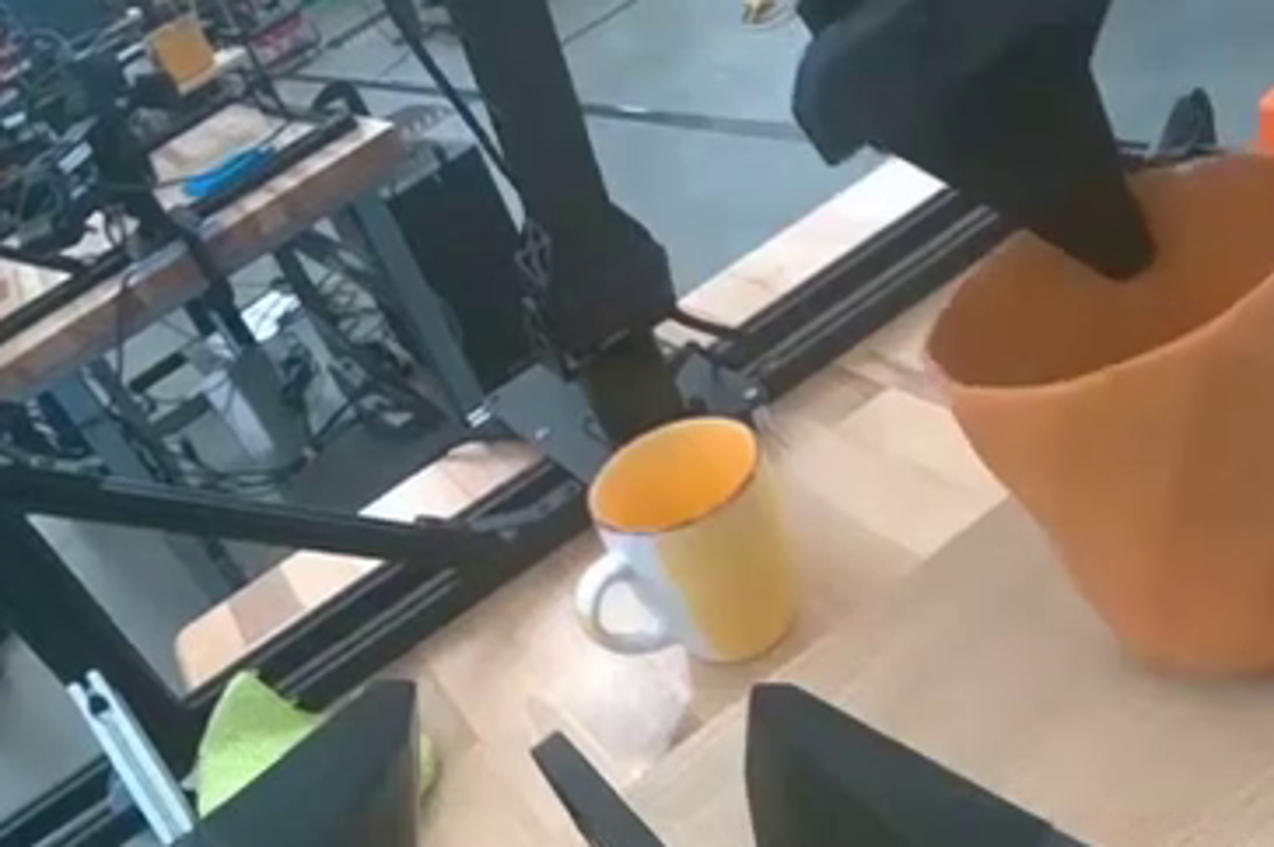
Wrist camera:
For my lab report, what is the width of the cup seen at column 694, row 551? 91 mm
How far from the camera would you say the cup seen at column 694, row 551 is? 520 mm
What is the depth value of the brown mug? 227 mm
